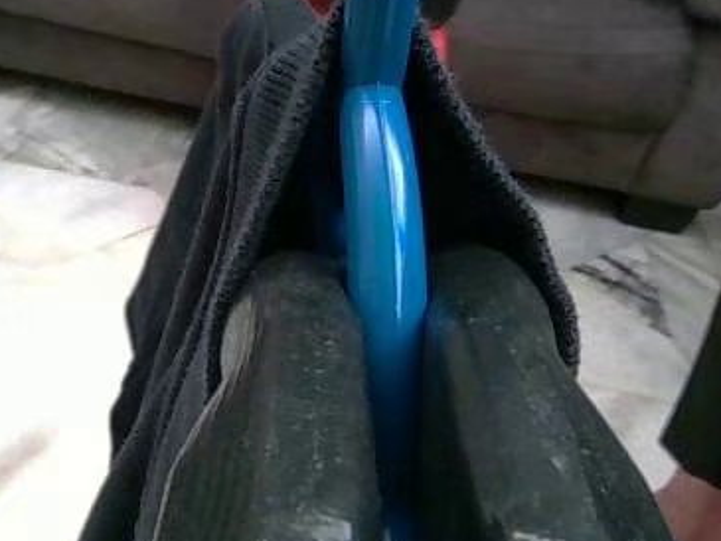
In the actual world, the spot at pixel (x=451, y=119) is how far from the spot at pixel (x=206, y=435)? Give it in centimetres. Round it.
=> 5
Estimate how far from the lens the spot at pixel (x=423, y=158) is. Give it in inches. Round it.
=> 4
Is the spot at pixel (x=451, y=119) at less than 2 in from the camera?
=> No
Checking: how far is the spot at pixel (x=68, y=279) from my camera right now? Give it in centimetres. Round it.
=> 114
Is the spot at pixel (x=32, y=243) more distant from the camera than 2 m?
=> No
